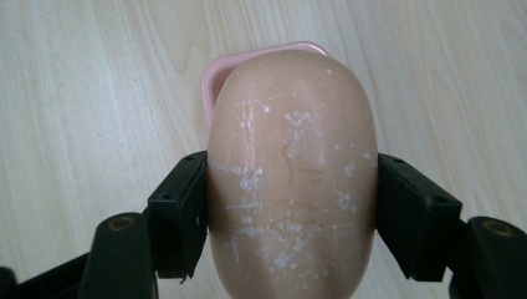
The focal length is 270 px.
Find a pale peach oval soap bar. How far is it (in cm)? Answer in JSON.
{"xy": [291, 180], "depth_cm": 6.9}
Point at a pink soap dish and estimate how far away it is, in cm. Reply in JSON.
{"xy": [220, 67], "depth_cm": 16.2}
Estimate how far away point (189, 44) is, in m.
0.20
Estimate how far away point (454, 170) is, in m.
0.20
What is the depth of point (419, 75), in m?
0.21
